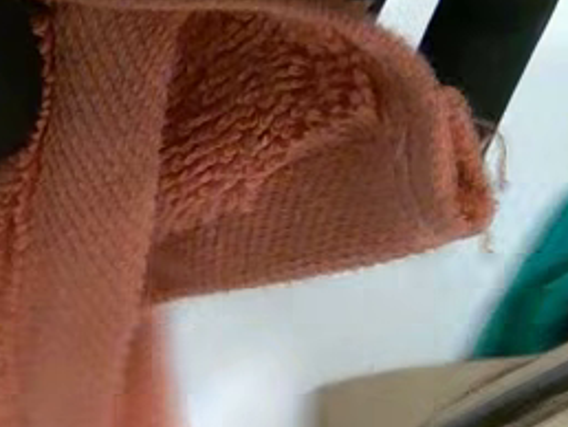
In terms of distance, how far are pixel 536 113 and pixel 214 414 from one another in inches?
9.66

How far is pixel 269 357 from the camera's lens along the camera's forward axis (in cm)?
26.6

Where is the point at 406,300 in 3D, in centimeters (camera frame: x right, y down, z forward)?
(4.2, 3.1, 31.9)

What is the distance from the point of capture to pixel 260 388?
0.260 m

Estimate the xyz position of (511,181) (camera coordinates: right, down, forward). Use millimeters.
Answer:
(95, -14, 390)

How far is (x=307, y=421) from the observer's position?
0.268 meters

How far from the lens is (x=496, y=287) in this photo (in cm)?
36.0

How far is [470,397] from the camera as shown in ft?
0.849

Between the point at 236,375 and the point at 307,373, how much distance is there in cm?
2.8

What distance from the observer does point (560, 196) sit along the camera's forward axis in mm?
414

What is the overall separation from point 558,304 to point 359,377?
9.1cm

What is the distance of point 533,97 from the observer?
1.399ft

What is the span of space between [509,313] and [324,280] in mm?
94

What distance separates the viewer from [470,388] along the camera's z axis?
0.860ft

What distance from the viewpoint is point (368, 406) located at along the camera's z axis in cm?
26.1

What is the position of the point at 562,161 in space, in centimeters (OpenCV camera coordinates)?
(12.7, -2.4, 42.6)
